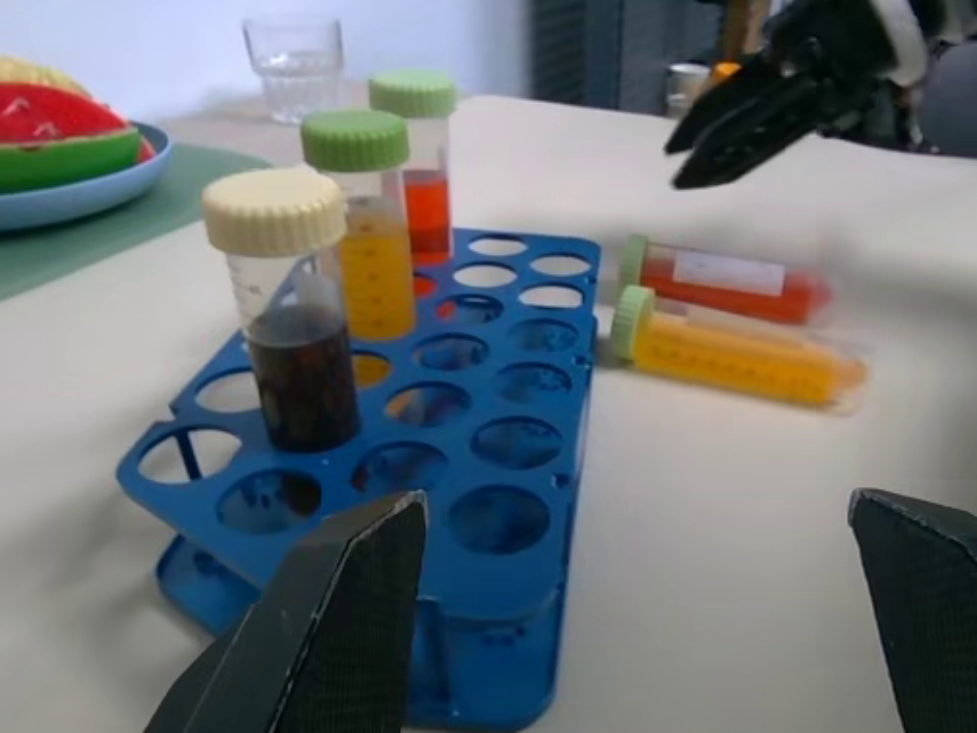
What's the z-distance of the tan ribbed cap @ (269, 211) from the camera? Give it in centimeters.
That's 18.9 centimeters.
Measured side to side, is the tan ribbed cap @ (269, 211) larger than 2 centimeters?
Yes.
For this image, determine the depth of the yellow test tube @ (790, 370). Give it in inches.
Somewhere near 13.1 inches.
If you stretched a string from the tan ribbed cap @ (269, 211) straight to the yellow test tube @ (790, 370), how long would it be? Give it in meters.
Approximately 0.225 meters.
